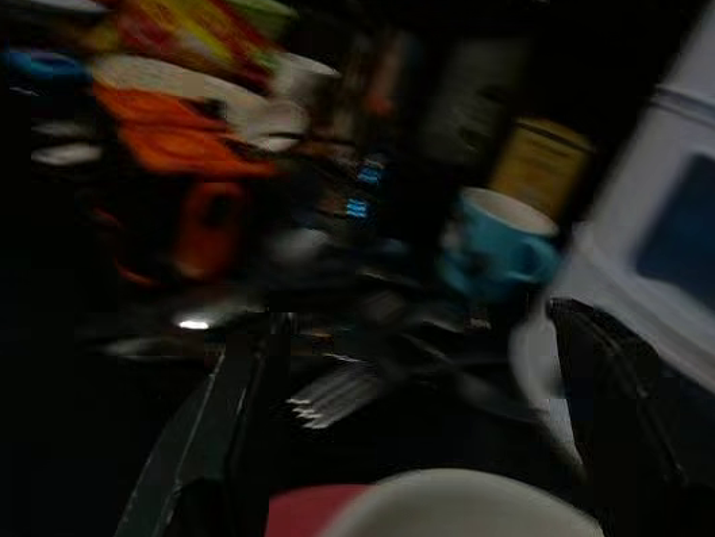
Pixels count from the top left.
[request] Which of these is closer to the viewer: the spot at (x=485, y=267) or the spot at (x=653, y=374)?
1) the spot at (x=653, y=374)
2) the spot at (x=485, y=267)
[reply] 1
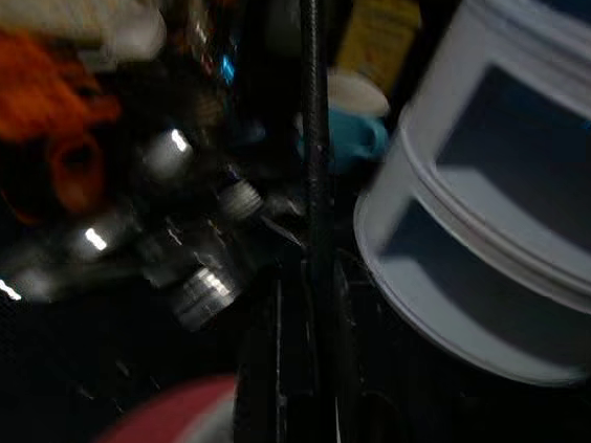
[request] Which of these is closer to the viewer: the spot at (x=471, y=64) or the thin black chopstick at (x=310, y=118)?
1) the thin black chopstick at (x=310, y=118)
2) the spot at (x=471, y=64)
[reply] 1
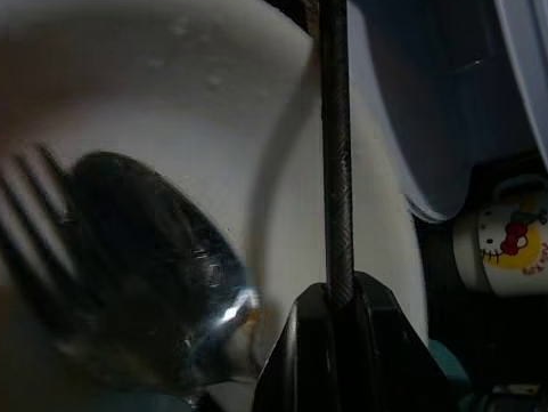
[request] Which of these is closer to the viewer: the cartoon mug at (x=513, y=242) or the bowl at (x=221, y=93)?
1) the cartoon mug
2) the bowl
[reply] 2
